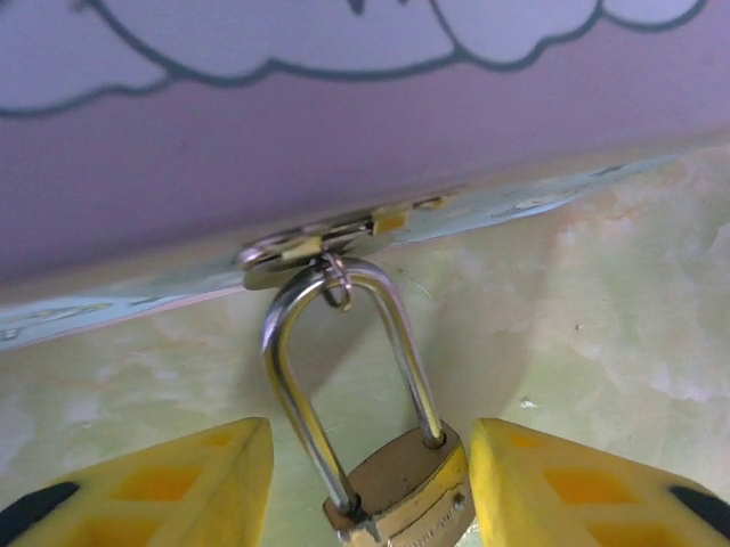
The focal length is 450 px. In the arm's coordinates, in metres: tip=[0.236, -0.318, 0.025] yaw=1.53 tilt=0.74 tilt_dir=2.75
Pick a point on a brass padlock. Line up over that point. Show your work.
Brass padlock: at (406, 498)
Spot straight below the gripper: (356, 407)
Gap right in the image ≈ 0.004 m
Gap up in the image ≈ -0.014 m
Image right, in the arm's axes = (cos(yaw), sin(yaw)) = (cos(1.53), sin(1.53)) = (0.041, 0.999)
Image up, in the arm's axes = (-sin(yaw), cos(yaw)) = (-0.999, 0.041)
Move = gap right × image right + gap up × image up = 0.004 × (0.041, 0.999) + (-0.014) × (-0.999, 0.041) = (0.014, 0.003) m
Goal = tip + move = (0.236, -0.318) + (0.014, 0.003) = (0.250, -0.315) m
Distance to move = √(0.014² + 0.003²) = 0.014 m
Lined up before moving (within 0.02 m)? 0.014 < 0.02, so yes
